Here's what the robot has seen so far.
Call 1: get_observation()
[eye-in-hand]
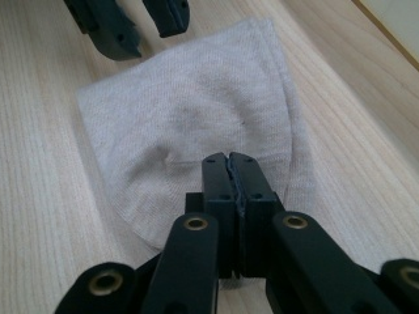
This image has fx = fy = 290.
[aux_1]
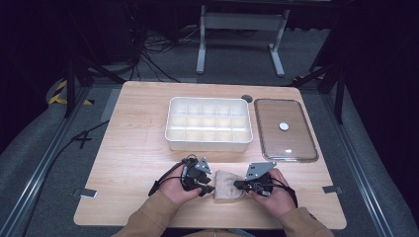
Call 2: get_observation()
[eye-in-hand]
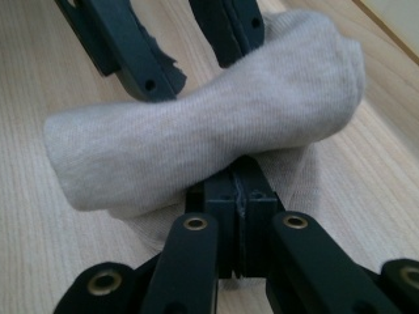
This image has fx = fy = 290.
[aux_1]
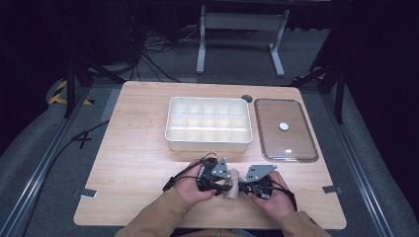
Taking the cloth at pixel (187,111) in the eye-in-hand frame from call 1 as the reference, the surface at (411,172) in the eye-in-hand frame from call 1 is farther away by 30 millimetres.
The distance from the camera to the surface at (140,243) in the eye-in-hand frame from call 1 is 103 millimetres.
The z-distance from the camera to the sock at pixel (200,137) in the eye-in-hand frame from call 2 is 71 millimetres.
